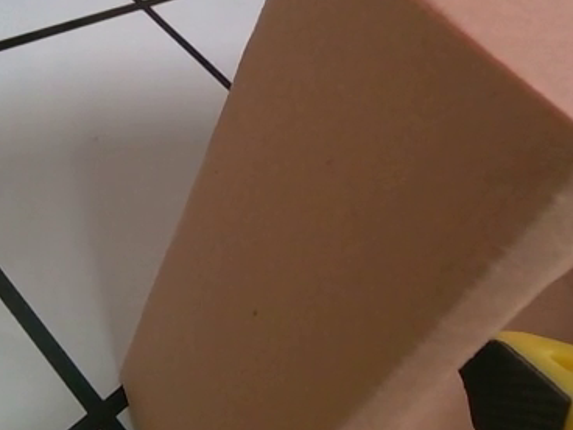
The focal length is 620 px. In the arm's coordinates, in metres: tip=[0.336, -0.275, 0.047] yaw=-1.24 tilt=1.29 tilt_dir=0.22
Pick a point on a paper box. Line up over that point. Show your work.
Paper box: at (418, 148)
Spot straight below the gripper: (221, 360)
Offset right in the image ≈ 0.000 m
Offset up in the image ≈ -0.004 m
Image right, in the arm's axes = (cos(yaw), sin(yaw)) = (cos(-1.24), sin(-1.24)) = (0.325, -0.946)
Image up, in the arm's axes = (-sin(yaw), cos(yaw)) = (0.946, 0.325)
Move = offset right · image right + offset up · image up = 0.000 · (0.325, -0.946) + (-0.004) · (0.946, 0.325) = (-0.004, -0.001) m
Goal = tip + move = (0.336, -0.275) + (-0.004, -0.001) = (0.332, -0.276) m
Length of the move = √((-0.004)² + (-0.001)²) = 0.004 m
Lined up to begin with (within 0.02 m)? 0.004 < 0.02, so yes
